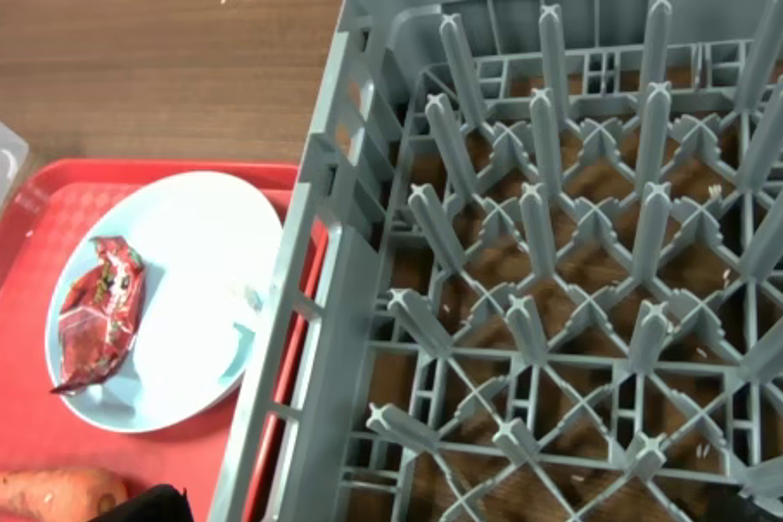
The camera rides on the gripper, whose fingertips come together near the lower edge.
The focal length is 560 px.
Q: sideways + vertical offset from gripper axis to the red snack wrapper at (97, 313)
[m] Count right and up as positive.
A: [-0.232, -0.087]
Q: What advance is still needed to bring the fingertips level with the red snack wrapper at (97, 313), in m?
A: 0.266
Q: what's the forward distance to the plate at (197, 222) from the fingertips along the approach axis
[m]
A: 0.319
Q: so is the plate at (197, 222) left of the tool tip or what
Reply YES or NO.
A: YES
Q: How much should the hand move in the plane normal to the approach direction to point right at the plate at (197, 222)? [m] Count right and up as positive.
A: [-0.177, -0.039]
